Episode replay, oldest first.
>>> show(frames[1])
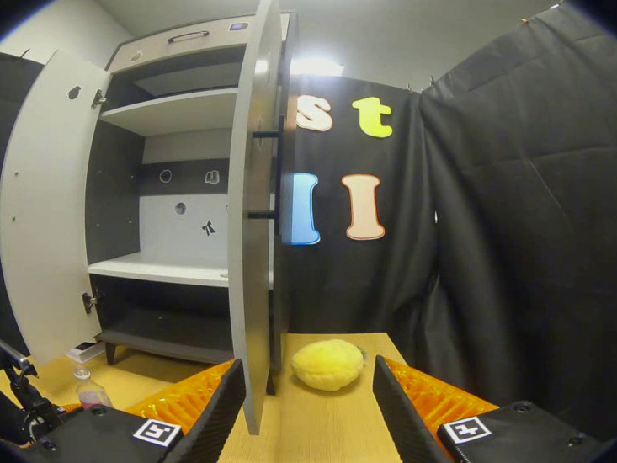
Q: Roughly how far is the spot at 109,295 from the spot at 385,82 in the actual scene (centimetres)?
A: 164.6 centimetres.
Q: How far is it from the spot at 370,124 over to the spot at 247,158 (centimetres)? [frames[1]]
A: 104.3 centimetres.
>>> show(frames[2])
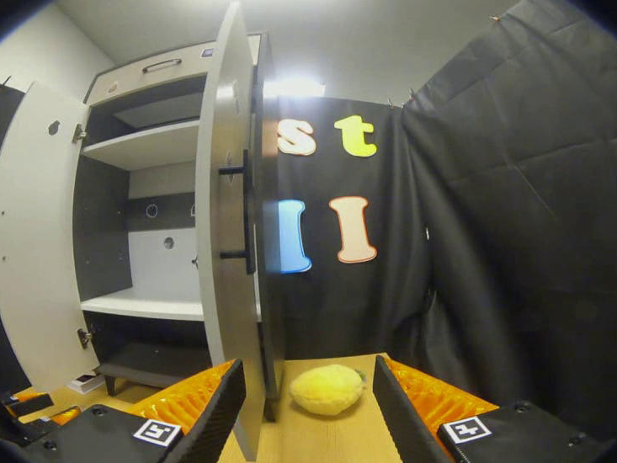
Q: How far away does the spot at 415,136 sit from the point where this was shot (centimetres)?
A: 112.2 centimetres.
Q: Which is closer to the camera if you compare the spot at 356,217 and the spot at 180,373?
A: The spot at 180,373.
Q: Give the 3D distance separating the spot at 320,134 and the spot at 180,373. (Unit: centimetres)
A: 116.4 centimetres.
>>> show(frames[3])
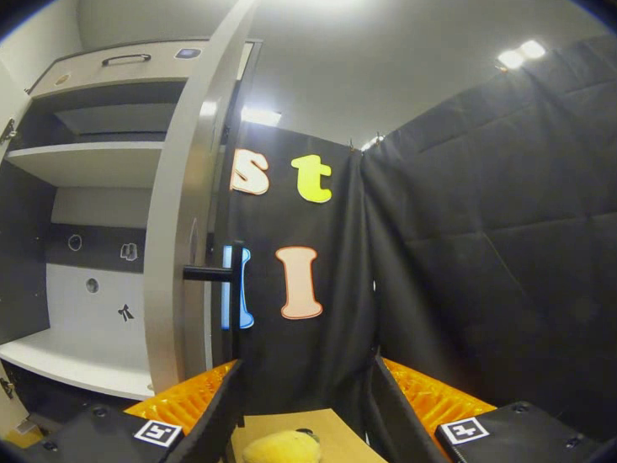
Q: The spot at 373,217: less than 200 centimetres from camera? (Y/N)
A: Y.
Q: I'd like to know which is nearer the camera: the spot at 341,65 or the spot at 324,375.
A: The spot at 324,375.
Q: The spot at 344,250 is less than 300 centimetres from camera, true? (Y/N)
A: Y.
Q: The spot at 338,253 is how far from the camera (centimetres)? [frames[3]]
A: 108.7 centimetres.
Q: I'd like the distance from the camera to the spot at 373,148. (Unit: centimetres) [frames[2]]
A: 118.1 centimetres.
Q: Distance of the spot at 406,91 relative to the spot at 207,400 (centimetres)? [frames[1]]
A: 156.5 centimetres.
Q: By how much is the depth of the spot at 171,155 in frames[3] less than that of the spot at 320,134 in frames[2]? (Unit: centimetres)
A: 102.4 centimetres.
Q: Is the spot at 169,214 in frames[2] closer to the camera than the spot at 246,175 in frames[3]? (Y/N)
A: Y.
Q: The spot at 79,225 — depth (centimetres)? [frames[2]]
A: 52.2 centimetres.
